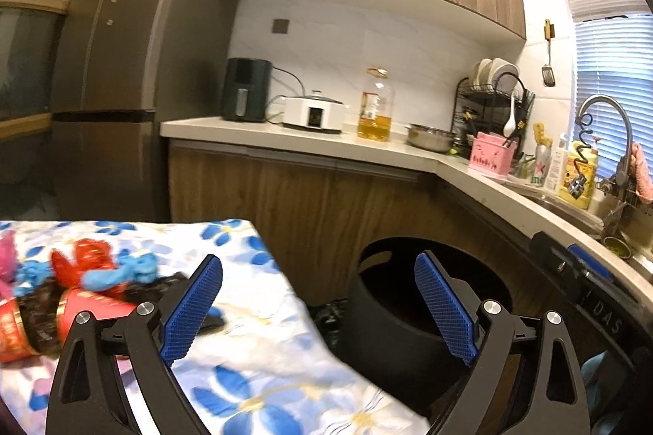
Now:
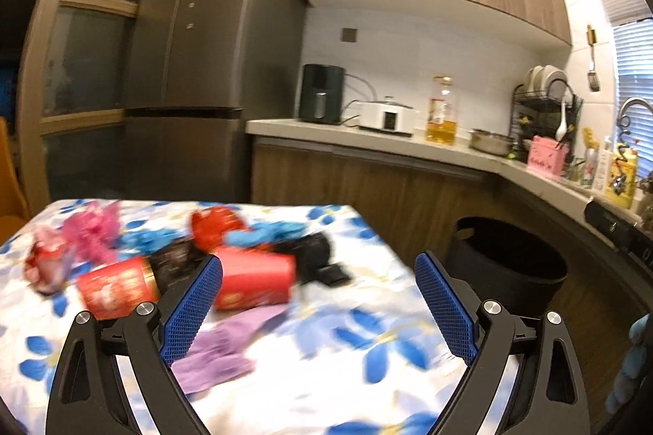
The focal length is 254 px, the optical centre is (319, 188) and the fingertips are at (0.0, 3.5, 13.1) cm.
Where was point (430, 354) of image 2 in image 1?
[308, 427]
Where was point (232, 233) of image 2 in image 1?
[92, 272]
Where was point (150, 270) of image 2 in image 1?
[20, 316]
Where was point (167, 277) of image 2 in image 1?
[35, 322]
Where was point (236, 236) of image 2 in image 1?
[95, 276]
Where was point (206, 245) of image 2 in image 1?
[67, 287]
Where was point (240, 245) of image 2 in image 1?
[93, 289]
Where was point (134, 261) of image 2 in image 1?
[10, 304]
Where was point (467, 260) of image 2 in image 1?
[363, 300]
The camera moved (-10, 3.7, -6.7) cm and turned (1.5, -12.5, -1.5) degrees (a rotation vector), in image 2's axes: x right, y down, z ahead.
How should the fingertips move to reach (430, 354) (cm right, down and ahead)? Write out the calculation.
In image 1: (308, 427)
Lens distortion: too large to triangulate
Estimated depth ≈ 20.6 cm
Right of the camera ≈ 11.8 cm
Down from the camera ≈ 17.6 cm
From the fingertips = (right, down, depth) − fingertips = (11.8, 17.6, 20.6) − (0.0, 3.5, 13.1) = (11.8, 14.1, 7.5) cm
Between the fingers? no
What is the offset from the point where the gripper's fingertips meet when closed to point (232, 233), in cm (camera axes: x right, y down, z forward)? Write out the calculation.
In image 1: (92, 272)
Lens distortion: too large to triangulate
Estimated depth ≈ 28.6 cm
Right of the camera ≈ -10.3 cm
Down from the camera ≈ 5.3 cm
From the fingertips = (right, down, depth) − fingertips = (-10.3, 5.3, 28.6) − (0.0, 3.5, 13.1) = (-10.3, 1.8, 15.5) cm
Between the fingers? no
